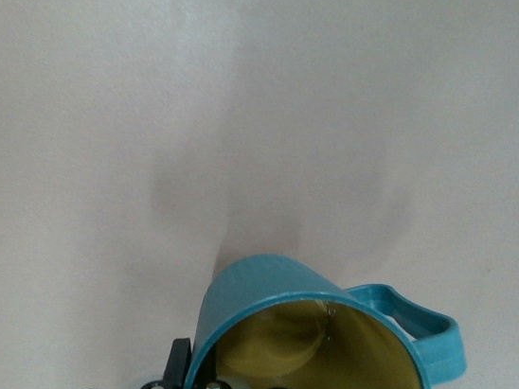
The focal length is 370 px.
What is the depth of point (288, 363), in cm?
20.1
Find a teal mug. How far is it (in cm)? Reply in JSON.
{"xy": [364, 352], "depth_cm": 16.6}
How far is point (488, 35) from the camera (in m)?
0.208
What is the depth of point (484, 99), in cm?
21.5
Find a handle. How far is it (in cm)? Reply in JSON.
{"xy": [438, 344], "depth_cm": 14.1}
